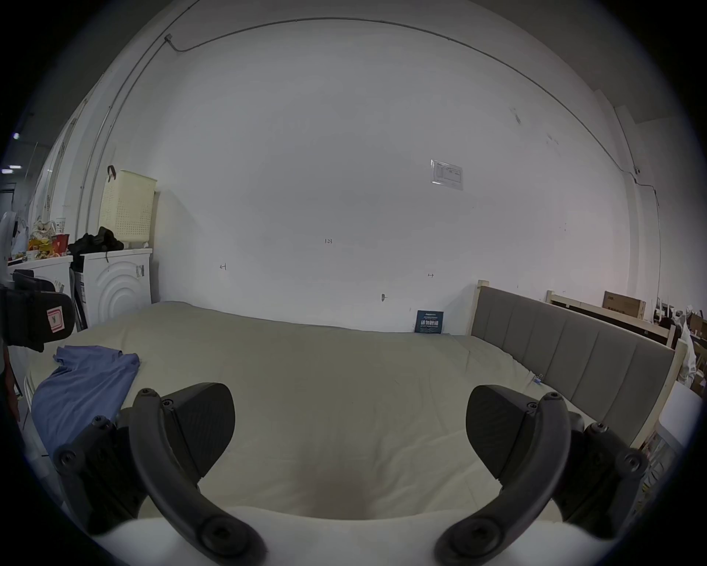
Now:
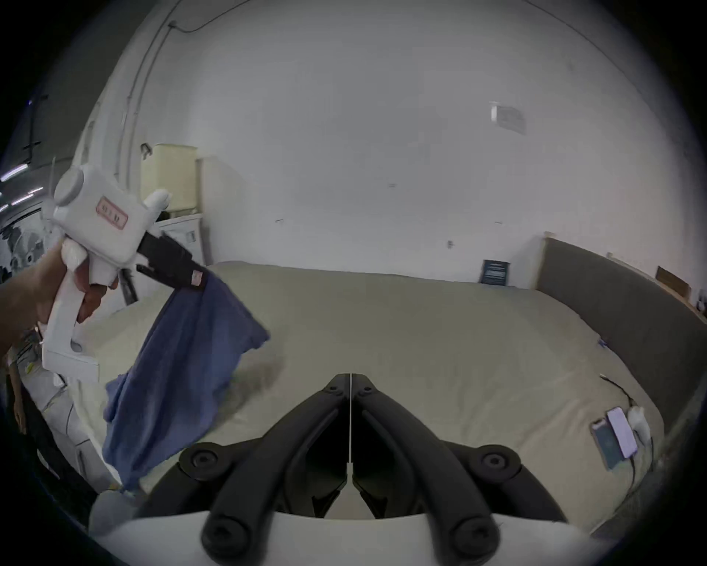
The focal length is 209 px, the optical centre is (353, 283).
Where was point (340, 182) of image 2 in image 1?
[282, 235]
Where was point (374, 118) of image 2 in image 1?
[321, 174]
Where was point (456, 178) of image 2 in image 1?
[392, 235]
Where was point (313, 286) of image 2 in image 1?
[249, 336]
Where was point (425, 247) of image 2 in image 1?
[360, 300]
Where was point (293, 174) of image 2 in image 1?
[240, 222]
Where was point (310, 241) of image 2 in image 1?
[251, 290]
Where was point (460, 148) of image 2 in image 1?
[398, 206]
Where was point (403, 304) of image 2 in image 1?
[332, 357]
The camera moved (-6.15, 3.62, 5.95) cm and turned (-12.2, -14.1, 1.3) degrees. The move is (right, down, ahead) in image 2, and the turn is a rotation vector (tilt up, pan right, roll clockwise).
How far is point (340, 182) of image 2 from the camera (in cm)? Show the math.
In image 1: (282, 235)
Lens distortion: too large to triangulate
Estimated depth ≈ 104.6 cm
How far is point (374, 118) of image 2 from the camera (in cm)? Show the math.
In image 1: (321, 174)
Lens distortion: too large to triangulate
Estimated depth ≈ 88.3 cm
